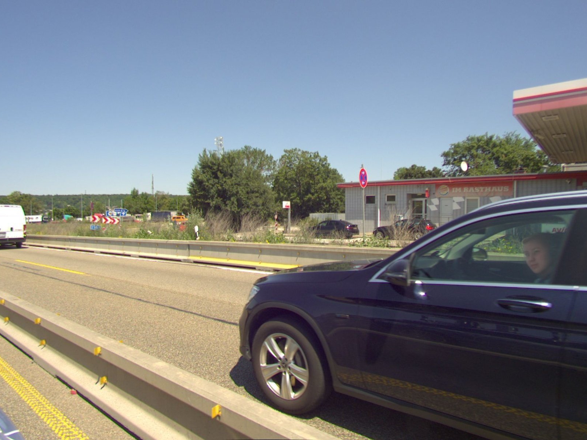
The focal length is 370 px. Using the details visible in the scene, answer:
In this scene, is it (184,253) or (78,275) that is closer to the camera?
(78,275)

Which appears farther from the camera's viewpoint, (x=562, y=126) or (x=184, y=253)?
(x=562, y=126)

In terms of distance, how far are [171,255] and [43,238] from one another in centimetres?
1545

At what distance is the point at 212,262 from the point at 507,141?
53124mm

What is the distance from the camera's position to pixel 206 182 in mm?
38077

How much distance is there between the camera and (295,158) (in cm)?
7144

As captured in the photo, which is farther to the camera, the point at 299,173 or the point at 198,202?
the point at 299,173

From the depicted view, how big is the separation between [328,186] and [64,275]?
5460 centimetres

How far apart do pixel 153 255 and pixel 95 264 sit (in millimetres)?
2252

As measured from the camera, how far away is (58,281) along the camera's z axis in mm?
9490

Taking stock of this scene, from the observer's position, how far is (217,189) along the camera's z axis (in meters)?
37.9

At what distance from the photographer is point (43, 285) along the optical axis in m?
8.83

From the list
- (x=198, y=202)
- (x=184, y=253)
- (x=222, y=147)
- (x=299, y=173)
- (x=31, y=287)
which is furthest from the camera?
(x=299, y=173)

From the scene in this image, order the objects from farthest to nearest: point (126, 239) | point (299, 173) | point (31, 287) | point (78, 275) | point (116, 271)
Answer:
point (299, 173)
point (126, 239)
point (116, 271)
point (78, 275)
point (31, 287)

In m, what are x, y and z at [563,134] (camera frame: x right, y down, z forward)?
(11.39, -3.53, 16.21)

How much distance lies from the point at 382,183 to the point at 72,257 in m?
22.9

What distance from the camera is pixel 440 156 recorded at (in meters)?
55.5

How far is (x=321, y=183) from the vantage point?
64.7 m

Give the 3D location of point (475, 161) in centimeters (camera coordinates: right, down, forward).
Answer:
(2359, -750, 4924)

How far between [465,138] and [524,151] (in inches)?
413

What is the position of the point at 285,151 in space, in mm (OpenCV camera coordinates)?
(-1545, -12359, 67935)

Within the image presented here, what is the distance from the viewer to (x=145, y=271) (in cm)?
1148

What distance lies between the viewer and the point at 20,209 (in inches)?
875
